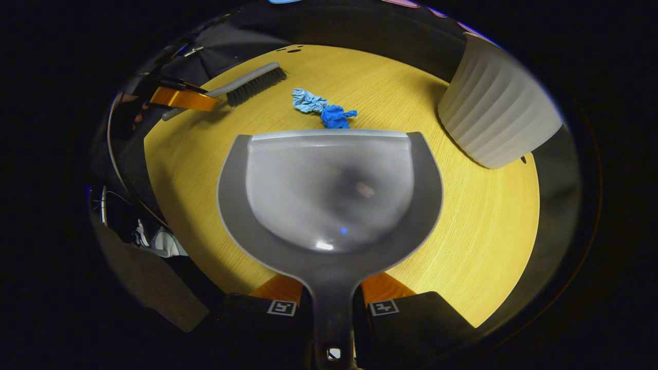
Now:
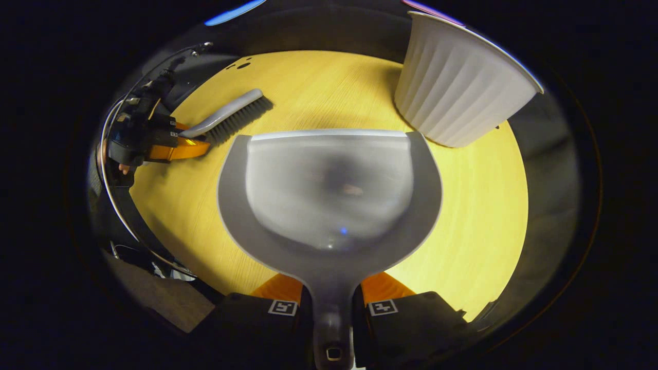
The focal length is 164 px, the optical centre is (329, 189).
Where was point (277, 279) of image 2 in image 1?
on the gripper
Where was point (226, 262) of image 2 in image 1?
hidden
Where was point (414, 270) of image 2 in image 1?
hidden
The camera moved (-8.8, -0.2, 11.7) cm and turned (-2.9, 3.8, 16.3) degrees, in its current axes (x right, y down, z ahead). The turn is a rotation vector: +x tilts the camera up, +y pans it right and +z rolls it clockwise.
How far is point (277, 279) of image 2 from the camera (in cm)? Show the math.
Same point in image 1: it moves with the camera, so can't triangulate
Estimated depth ≈ 10.0 cm
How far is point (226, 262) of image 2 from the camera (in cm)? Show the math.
Same point in image 1: hidden, so can't triangulate
Estimated depth ≈ 17.9 cm
